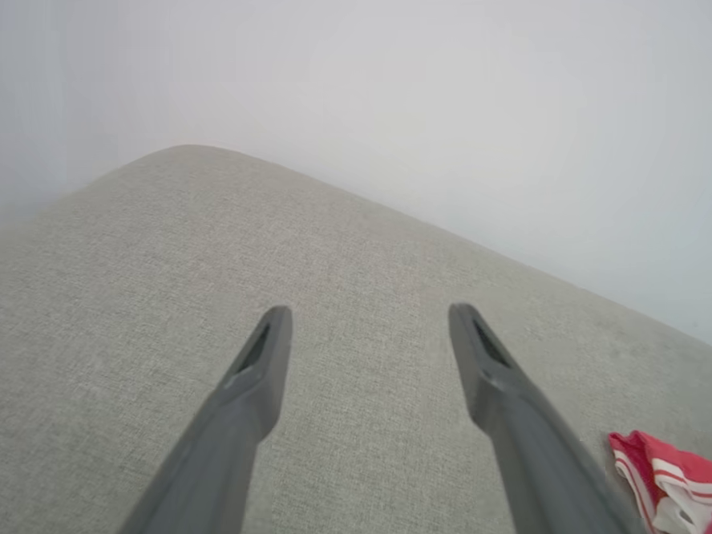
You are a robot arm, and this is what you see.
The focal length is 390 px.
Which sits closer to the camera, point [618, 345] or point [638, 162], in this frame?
Point [618, 345]
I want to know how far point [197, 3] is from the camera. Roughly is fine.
0.57 metres
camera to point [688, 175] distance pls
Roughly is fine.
0.58 metres
